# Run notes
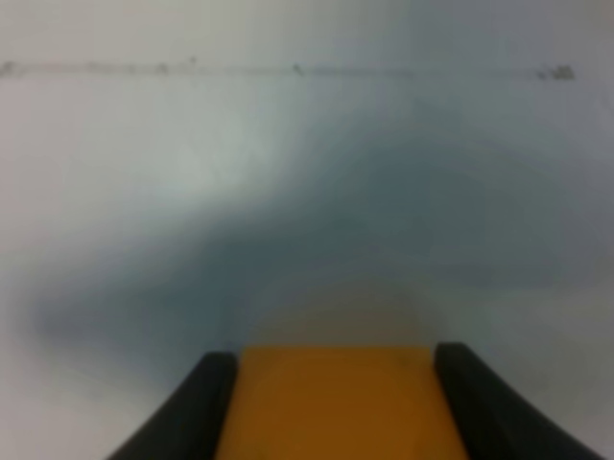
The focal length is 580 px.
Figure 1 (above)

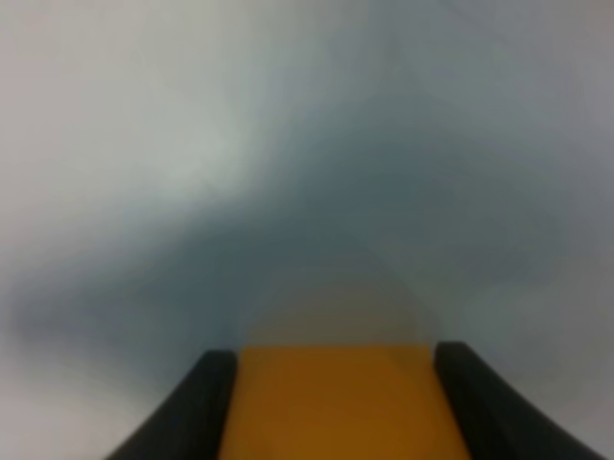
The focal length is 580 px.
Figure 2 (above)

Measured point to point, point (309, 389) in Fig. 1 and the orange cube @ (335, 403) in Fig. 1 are 6mm apart.
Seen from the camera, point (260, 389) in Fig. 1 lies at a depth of 106mm.
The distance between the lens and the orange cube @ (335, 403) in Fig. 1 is 101mm.
